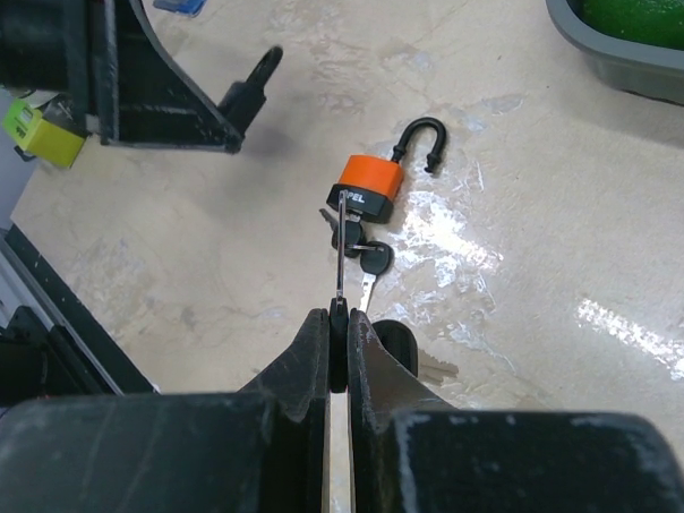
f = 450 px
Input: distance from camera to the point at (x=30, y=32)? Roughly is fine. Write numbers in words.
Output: ten inches
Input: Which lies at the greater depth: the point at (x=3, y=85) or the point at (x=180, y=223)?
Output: the point at (x=180, y=223)
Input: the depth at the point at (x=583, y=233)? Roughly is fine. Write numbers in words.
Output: ten inches
